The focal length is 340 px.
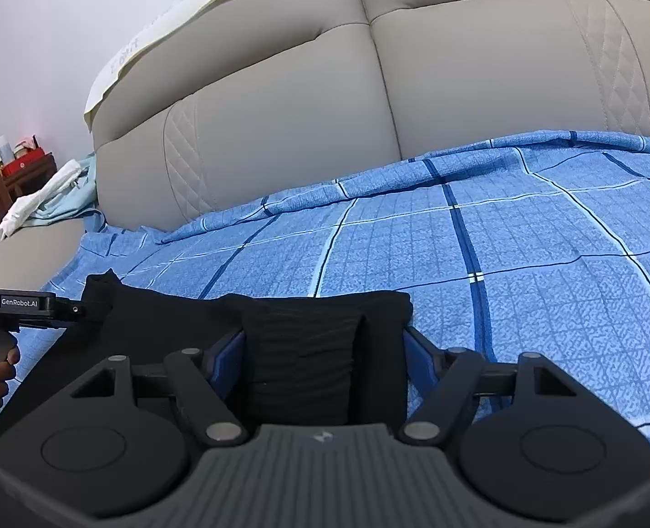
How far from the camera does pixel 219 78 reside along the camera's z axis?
0.475m

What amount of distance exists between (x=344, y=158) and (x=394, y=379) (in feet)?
1.175

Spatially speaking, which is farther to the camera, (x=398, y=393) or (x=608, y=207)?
(x=608, y=207)

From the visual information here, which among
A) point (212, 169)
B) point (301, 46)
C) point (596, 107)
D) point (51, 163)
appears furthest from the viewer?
point (51, 163)

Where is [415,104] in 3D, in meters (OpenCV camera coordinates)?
(0.114, -0.199, 0.379)

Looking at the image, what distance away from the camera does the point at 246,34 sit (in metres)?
0.428

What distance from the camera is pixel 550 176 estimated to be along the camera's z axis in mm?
262

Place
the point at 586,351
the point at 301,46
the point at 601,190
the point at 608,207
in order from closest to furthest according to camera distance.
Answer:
the point at 586,351 → the point at 608,207 → the point at 601,190 → the point at 301,46

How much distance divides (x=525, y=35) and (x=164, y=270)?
52.1 cm

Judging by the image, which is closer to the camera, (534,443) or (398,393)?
(534,443)

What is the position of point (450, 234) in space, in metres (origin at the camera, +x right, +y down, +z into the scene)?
(0.089, -0.021, 0.226)

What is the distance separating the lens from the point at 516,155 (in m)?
0.320

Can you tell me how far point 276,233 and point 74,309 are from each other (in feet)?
0.684

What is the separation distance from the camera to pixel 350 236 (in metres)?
0.277

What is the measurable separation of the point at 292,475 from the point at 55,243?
758mm

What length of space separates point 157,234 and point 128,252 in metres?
0.068

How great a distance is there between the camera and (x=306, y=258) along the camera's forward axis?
0.878 ft

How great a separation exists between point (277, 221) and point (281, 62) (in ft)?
0.818

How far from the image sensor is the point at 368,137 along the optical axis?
0.414m

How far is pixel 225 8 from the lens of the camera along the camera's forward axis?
41.6 centimetres

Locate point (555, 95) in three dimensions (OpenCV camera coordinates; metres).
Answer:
(0.273, -0.195, 0.292)

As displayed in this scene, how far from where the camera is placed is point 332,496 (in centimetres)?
4.2

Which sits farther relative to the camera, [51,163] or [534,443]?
[51,163]
